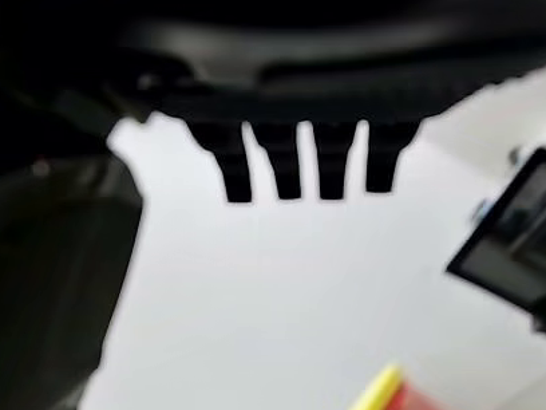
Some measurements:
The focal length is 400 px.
### How much more distant from the viewpoint is the spot at (408, 140) than the spot at (94, 113)? Answer in millimeters. Roughly is fine. Answer in a sentence.
The depth offset of the spot at (408, 140) relative to the spot at (94, 113) is 33 mm.

### Tell me how far into the scene the spot at (361, 40) sits, measured from the camera. Answer in millimeters. Roughly is fine. Answer in a sentence.
From the viewpoint of this photo, the spot at (361, 40) is 59 mm away.

### Tell me how far it is between the spot at (94, 113) and the spot at (347, 113). Answer in millimeters. Roughly is fine. Answer in a sentence.
The spot at (94, 113) and the spot at (347, 113) are 43 mm apart.

### how far away is the spot at (361, 40) from the spot at (16, 322)
Answer in millimeters. Roughly is fine. Answer in a sentence.
The Euclidean distance from the spot at (16, 322) to the spot at (361, 40) measures 67 mm.

### How far off is the spot at (347, 113) from whoever took this picture? Answer in millimeters. Roughly is fine. Answer in a sentence.
Relative to the camera, the spot at (347, 113) sits at a depth of 76 mm.

### What distance is the spot at (16, 322) from the camera at? Answer in millimeters. Roughly is fine. Answer in a sentence.
The distance between the lens and the spot at (16, 322) is 66 mm.

### What distance separates the spot at (530, 4) from the camera? Answer in millimeters. Roughly is fine. Answer in a sentence.
Relative to the camera, the spot at (530, 4) sits at a depth of 53 mm.

